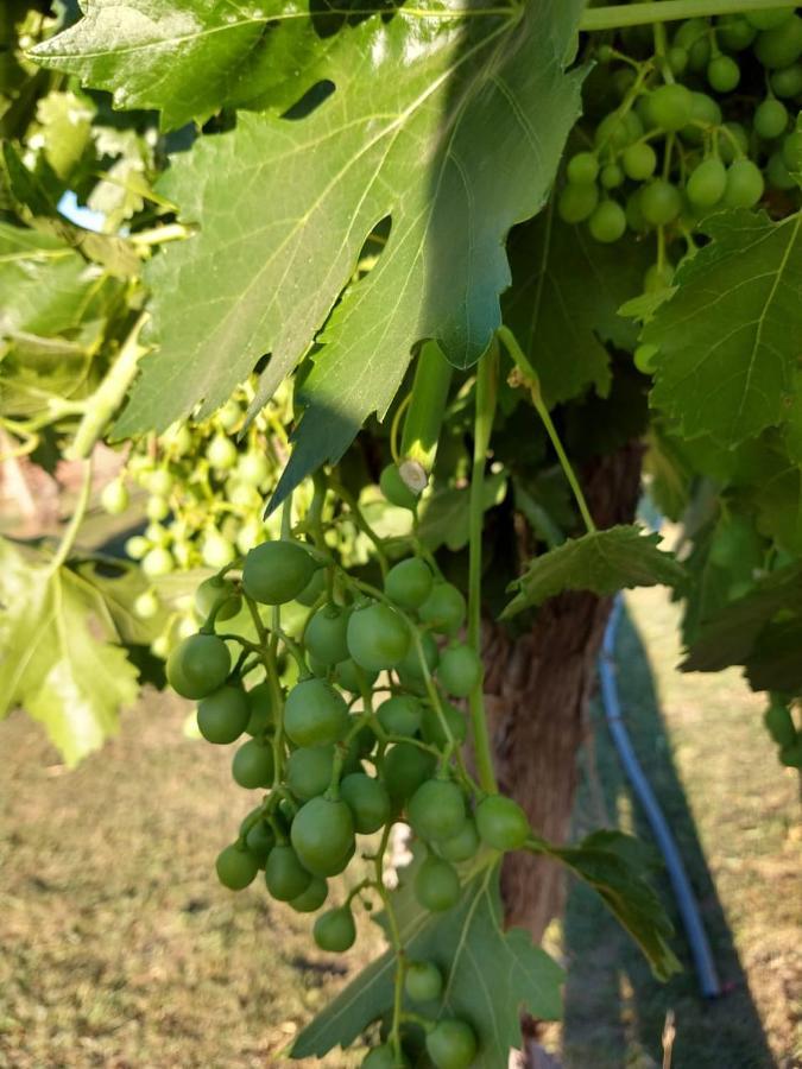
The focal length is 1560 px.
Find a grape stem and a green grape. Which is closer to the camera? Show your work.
Grape stem: pixel (475, 555), depth ≈ 36.8 cm
Green grape: pixel (322, 835), depth ≈ 31.1 cm
Compare the depths: 31.1 < 36.8
Closer to the camera: green grape
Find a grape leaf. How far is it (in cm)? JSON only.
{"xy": [468, 972], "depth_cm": 37.5}
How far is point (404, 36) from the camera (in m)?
0.336
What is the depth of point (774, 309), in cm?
31.3
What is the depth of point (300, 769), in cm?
32.1
